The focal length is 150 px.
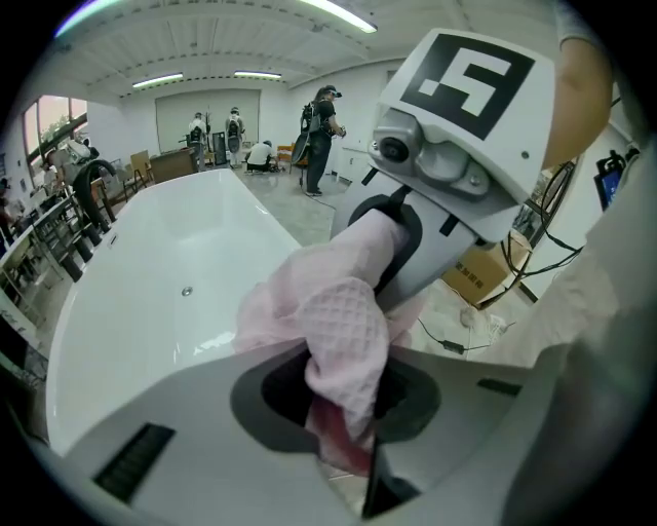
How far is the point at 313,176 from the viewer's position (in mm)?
2342

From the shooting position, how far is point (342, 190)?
9.583 feet
